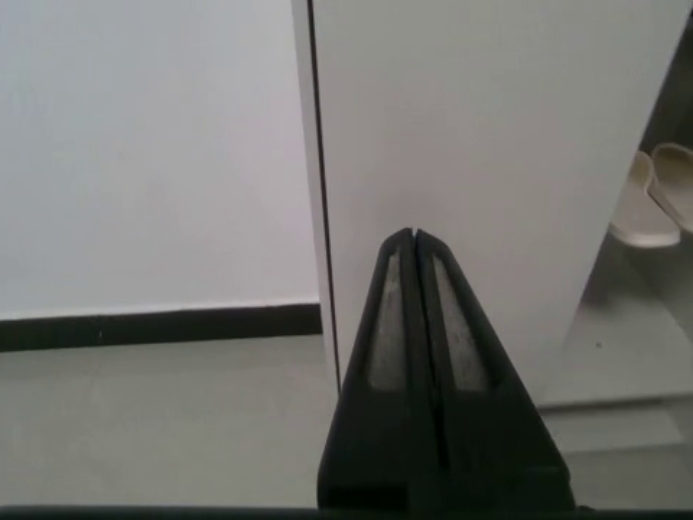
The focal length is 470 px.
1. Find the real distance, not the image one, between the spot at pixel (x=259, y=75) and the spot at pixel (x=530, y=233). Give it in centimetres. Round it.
35
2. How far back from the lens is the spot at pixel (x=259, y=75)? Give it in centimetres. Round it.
54
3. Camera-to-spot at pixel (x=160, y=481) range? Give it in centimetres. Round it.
63
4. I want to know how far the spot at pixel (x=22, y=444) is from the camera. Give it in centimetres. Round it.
68
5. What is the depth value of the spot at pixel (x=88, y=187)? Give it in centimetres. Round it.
63
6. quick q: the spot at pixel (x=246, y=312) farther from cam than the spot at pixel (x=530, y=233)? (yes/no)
Yes
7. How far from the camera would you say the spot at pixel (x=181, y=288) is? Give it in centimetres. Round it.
74
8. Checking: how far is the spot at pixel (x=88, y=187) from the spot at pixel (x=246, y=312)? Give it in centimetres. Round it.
28
